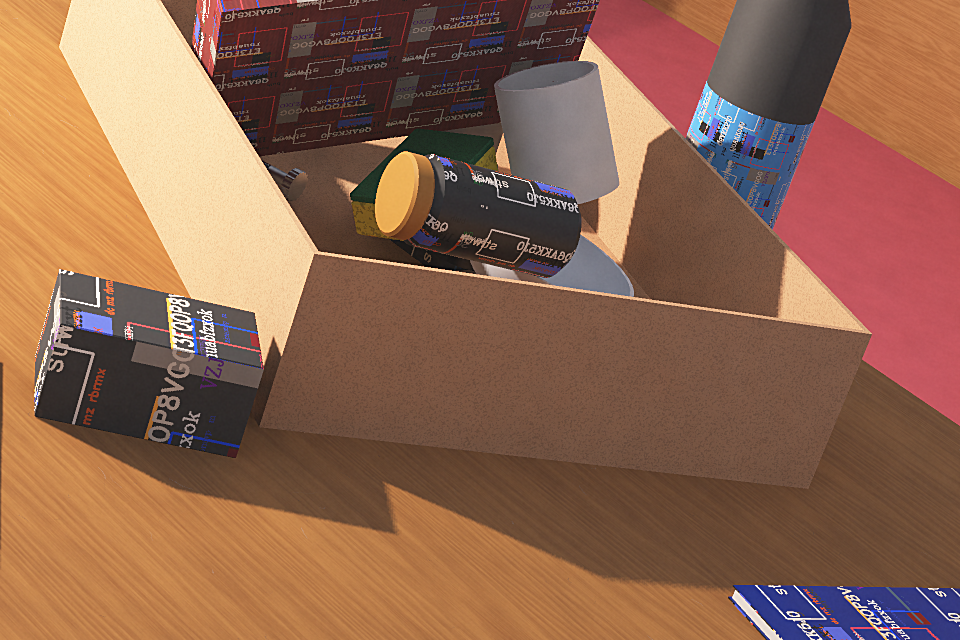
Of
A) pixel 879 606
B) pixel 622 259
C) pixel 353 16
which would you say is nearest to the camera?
pixel 879 606

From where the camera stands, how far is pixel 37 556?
1407 millimetres

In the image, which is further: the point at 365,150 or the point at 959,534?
the point at 365,150

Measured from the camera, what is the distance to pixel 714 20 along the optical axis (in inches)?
204.05

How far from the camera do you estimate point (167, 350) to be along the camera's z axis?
153.8 centimetres

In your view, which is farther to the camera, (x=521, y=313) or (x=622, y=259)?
(x=622, y=259)

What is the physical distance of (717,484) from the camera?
175.8cm

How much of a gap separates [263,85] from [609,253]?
36.2cm

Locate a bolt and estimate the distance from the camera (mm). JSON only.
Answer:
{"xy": [288, 181], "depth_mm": 1952}

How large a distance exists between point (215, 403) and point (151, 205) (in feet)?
1.103

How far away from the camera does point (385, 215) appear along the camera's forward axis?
5.616 feet

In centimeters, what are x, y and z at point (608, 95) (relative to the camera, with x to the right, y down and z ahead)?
(10.2, -17.9, 211.6)

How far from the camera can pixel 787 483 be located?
5.868ft

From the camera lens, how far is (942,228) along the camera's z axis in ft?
15.021

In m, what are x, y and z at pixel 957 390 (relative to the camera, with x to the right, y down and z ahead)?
(0.701, 0.104, 3.901)

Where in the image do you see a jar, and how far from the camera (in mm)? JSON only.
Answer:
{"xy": [478, 214], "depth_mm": 1702}

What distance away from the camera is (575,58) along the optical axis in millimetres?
1916

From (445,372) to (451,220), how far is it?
10.6cm

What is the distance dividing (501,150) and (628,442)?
541 millimetres
